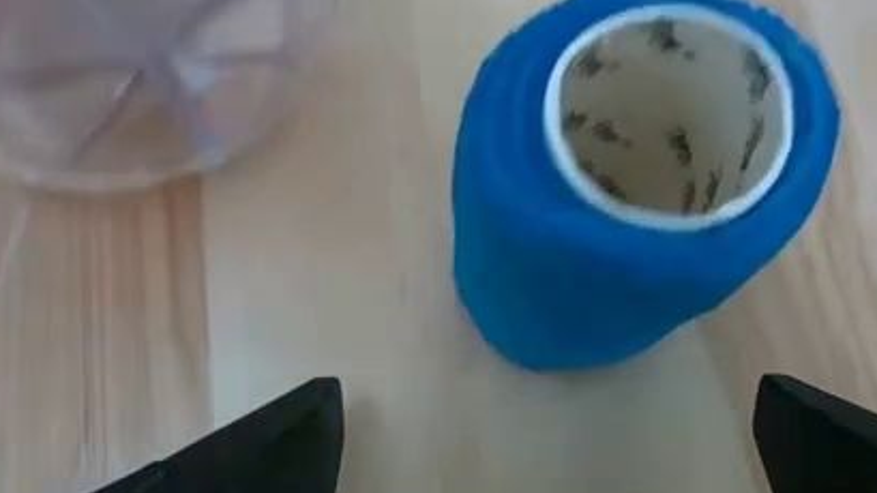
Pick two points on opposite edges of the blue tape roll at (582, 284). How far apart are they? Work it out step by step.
Real size ≈ 4.3 cm
Opposite edges: (536, 15), (718, 303)
Size in pixels = √((718 - 536)² + (303 - 15)²) = 341 px
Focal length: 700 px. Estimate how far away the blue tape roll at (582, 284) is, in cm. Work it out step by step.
Distance = focal length · real size / size in pixels = 700 · 4.3 / 341 = 8.8 cm
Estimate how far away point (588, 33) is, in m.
0.086
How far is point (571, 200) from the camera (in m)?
0.081
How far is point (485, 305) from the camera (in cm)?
11.3
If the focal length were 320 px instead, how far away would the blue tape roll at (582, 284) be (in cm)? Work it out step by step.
Distance = focal length · real size / size in pixels = 320 · 4.3 / 341 = 4.0 cm
